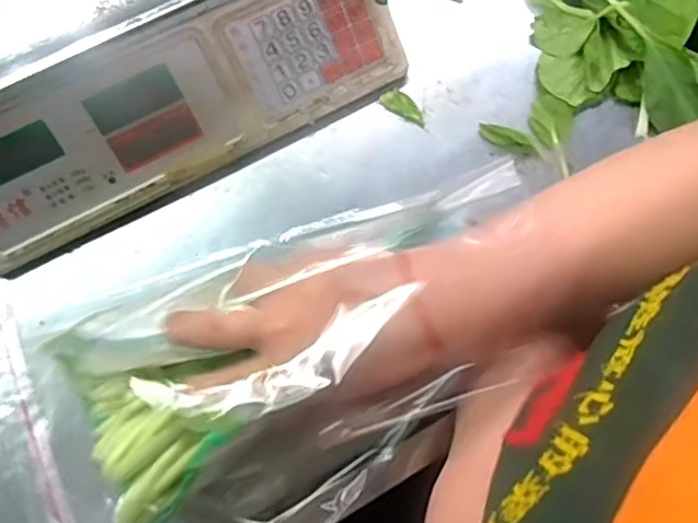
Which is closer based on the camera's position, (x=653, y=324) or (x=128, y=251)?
(x=653, y=324)

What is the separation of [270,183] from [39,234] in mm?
159

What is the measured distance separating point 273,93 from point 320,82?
36mm

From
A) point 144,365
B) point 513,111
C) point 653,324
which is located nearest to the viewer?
point 653,324

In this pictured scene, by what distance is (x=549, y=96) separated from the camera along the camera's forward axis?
49.4cm

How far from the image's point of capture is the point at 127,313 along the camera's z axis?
0.418 metres

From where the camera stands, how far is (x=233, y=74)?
0.448 m

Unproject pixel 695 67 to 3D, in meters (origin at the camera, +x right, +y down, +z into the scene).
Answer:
(0.270, -0.152, 0.490)

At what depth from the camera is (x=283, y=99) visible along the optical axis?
1.542 ft

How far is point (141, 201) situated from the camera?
470 mm

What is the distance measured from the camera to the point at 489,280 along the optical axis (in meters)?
0.336

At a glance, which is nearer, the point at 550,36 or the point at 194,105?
the point at 194,105

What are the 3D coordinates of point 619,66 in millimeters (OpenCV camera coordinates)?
(209, -152, 488)

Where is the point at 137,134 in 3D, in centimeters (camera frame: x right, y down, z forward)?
(-14.4, -8.9, 44.9)

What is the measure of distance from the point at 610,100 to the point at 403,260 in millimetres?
262

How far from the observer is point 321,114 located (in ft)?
1.595

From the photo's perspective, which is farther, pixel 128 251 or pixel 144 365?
pixel 128 251

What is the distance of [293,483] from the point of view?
0.428m

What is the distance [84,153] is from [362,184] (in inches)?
7.60

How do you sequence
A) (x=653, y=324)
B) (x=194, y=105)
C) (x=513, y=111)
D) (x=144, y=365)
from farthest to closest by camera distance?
1. (x=513, y=111)
2. (x=194, y=105)
3. (x=144, y=365)
4. (x=653, y=324)

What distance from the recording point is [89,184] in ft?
1.490

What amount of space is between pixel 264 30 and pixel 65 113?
14.1 cm

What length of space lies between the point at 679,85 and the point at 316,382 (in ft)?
1.162
